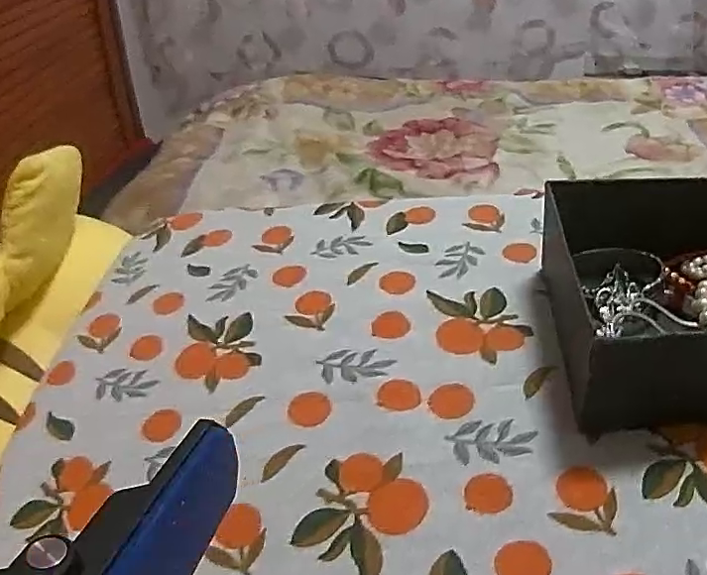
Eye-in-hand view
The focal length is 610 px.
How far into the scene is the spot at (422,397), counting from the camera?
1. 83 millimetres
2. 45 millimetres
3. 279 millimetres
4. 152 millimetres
3
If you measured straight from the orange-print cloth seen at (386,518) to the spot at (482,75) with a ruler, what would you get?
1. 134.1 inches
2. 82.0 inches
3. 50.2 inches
2
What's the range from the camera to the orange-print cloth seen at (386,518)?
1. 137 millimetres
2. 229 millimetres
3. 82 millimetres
2
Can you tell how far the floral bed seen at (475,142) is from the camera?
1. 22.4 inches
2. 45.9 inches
2
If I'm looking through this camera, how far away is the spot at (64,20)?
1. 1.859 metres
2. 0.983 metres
2
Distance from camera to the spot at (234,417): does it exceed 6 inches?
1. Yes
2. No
1
